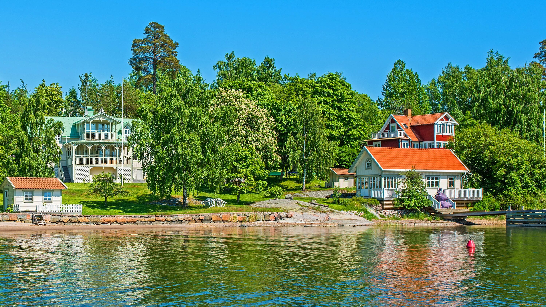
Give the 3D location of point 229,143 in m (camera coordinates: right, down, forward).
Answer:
(-5.06, -1.12, 57.12)

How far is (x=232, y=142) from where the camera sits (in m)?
60.4

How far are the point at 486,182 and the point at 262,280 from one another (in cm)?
4414

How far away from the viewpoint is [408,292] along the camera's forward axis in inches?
749

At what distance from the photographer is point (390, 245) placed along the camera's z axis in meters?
31.8

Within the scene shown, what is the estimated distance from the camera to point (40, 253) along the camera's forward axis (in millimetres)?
27234

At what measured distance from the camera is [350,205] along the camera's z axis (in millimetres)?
50656

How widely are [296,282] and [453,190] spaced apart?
125 ft

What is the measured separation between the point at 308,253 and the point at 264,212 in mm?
19145

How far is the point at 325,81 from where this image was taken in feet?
243

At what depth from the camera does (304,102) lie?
2544 inches

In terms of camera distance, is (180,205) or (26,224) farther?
(180,205)

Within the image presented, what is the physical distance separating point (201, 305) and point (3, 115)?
170 feet

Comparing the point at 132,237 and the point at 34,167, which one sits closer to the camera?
the point at 132,237

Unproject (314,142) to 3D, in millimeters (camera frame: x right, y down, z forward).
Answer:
(5254, -1437, 62750)

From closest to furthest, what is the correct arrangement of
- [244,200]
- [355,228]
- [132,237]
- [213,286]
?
1. [213,286]
2. [132,237]
3. [355,228]
4. [244,200]

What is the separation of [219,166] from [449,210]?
24.2m

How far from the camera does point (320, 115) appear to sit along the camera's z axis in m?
64.8

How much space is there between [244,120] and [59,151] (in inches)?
883

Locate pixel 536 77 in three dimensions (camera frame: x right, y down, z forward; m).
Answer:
(41.00, -11.85, 77.25)

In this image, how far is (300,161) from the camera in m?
62.6

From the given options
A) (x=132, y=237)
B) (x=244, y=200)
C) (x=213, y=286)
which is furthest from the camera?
(x=244, y=200)

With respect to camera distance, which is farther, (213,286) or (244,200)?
(244,200)
